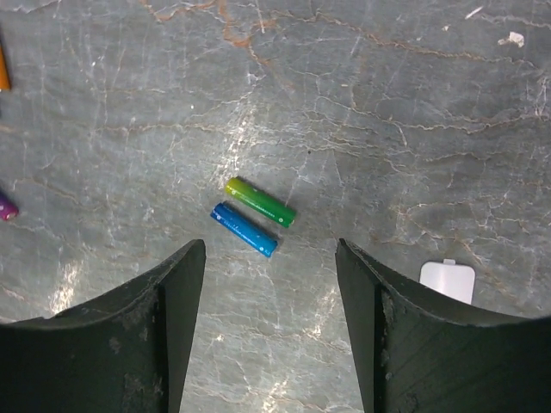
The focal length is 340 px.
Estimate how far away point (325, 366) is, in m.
0.212
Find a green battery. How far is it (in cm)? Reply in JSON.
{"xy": [239, 189], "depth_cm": 19.0}
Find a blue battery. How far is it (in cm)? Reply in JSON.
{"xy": [225, 214], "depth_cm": 19.6}
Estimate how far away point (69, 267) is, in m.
0.238
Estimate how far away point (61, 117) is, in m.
0.215
